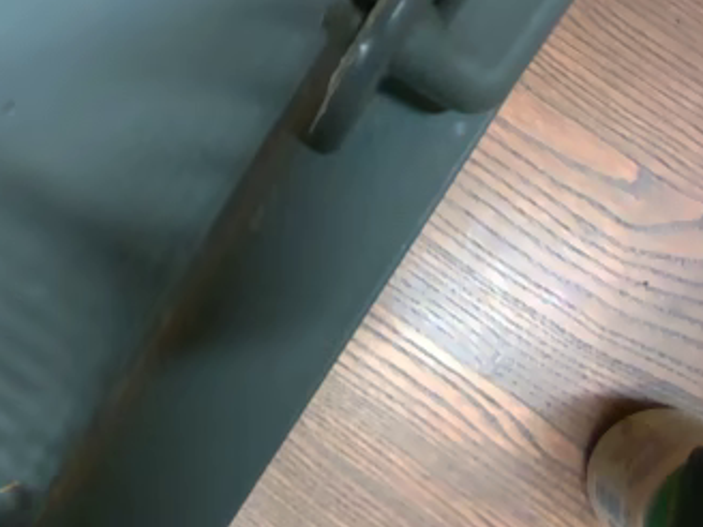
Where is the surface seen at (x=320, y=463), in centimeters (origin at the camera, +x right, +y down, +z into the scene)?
(-1.6, 9.8, 34.4)

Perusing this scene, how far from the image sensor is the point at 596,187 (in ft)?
1.120

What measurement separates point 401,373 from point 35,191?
0.192m

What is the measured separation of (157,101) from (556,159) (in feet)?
0.610

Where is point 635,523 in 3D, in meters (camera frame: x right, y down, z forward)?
(0.109, 0.101, 0.289)

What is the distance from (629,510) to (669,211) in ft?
0.449

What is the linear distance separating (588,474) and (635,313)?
0.257 ft

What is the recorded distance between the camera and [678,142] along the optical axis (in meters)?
0.342

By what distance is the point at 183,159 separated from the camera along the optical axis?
0.995 ft

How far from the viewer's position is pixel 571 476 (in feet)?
1.147

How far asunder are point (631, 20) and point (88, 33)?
0.248 m

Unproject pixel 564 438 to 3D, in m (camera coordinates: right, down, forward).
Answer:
(0.099, 0.083, 0.348)

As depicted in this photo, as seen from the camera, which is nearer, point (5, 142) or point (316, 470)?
point (5, 142)

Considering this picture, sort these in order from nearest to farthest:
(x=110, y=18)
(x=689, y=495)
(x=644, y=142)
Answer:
(x=689, y=495) → (x=110, y=18) → (x=644, y=142)

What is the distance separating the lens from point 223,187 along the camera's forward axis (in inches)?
12.01

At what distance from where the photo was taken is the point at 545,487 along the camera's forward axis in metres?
0.349

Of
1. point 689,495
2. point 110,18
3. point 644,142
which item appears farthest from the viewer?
point 644,142

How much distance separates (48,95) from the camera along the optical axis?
0.296 meters

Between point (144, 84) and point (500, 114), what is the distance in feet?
0.542

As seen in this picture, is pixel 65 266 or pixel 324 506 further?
pixel 324 506

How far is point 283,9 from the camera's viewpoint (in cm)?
30.0

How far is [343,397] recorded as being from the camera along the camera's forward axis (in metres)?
0.342

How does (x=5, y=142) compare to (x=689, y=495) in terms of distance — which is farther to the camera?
(x=5, y=142)
